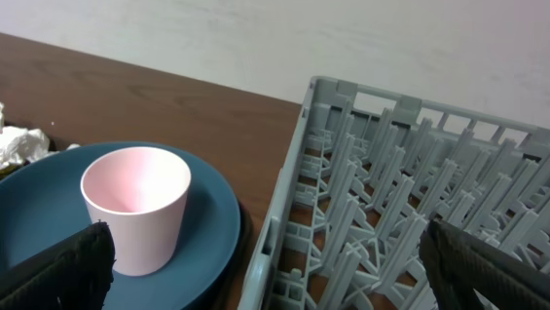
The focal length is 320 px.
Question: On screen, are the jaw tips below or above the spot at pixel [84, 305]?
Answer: Above.

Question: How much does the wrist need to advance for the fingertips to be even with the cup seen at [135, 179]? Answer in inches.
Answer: 6.0 inches.

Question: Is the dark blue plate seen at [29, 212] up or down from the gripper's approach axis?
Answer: Down.

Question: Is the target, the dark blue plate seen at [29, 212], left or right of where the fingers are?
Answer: Left.

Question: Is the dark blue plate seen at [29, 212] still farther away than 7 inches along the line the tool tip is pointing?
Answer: No.

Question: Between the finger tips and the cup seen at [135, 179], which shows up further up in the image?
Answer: The cup seen at [135, 179].

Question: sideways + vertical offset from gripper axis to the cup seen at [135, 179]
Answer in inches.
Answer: Left by 4.2 inches / down by 3.0 inches.

